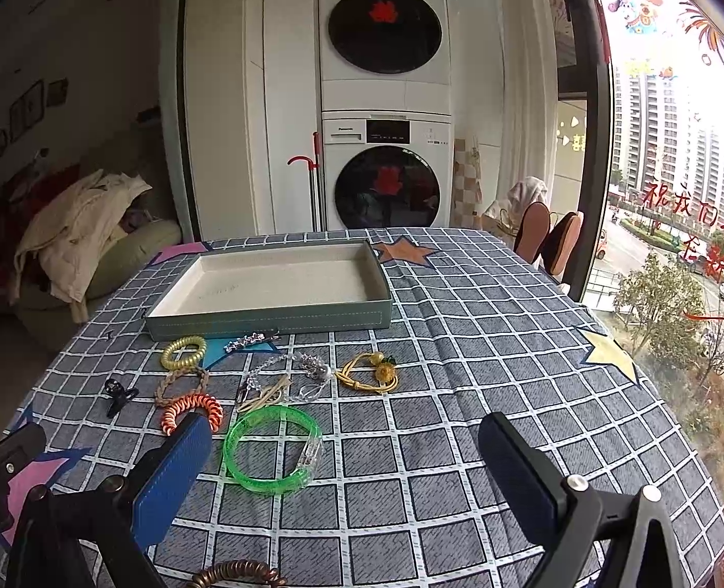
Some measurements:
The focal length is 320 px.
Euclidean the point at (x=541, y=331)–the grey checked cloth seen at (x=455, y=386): 164 millimetres
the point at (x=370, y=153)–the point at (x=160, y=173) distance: 974 millimetres
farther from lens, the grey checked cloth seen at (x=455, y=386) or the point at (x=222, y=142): the point at (x=222, y=142)
